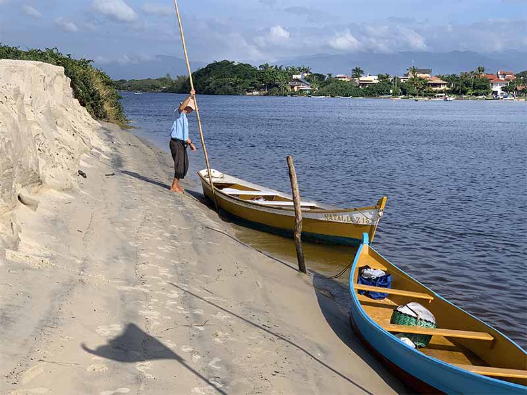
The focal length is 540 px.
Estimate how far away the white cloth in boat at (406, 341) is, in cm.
725.8
